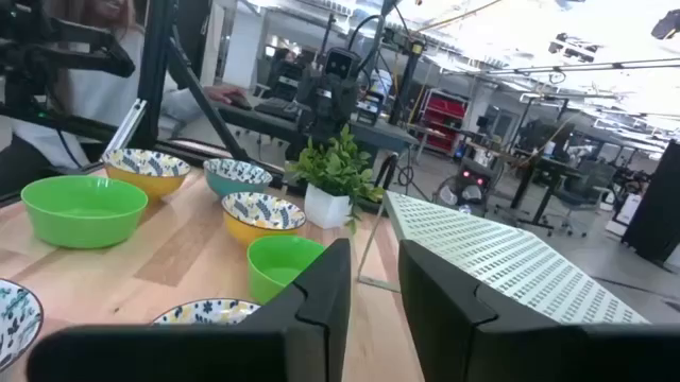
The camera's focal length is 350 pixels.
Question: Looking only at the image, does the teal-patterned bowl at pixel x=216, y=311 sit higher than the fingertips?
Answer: no

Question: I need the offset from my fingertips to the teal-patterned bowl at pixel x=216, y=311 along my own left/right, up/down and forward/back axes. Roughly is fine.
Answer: 11 cm to the left; 13 cm down; 14 cm forward

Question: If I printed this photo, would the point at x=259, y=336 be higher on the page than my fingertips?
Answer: no

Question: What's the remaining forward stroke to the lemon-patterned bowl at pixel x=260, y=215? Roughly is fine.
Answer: 39 cm

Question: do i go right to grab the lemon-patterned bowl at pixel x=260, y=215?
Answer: no

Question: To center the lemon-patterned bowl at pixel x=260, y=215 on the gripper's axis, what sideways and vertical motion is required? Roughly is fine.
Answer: 14 cm to the left; 16 cm down

